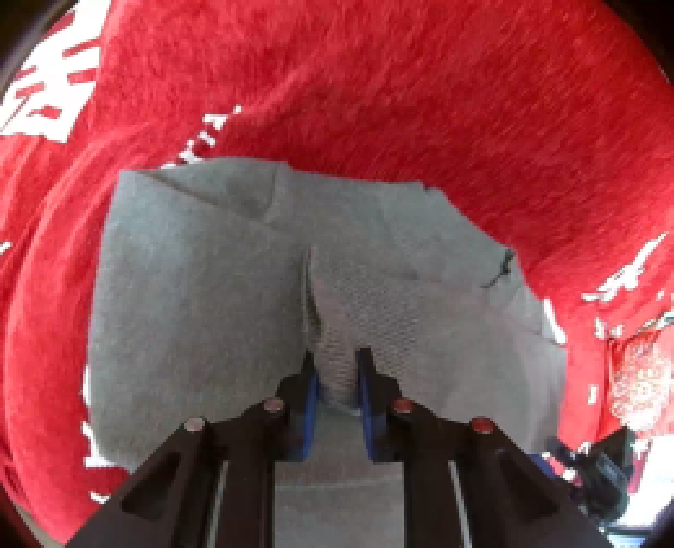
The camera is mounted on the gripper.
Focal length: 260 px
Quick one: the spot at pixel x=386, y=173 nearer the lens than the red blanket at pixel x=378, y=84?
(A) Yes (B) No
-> B
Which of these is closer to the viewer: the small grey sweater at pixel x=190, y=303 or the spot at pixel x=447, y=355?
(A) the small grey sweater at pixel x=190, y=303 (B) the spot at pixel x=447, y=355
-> A
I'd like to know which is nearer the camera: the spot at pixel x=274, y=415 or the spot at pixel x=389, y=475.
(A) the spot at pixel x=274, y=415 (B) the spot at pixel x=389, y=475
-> A
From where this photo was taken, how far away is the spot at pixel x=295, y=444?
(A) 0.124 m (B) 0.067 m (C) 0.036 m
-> B
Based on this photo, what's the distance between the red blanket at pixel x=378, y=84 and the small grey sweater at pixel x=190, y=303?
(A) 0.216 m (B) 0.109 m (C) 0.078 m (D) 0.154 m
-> D
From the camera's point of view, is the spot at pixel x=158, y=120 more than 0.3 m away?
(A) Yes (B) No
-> B
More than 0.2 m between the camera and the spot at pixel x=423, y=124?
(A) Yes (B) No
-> B
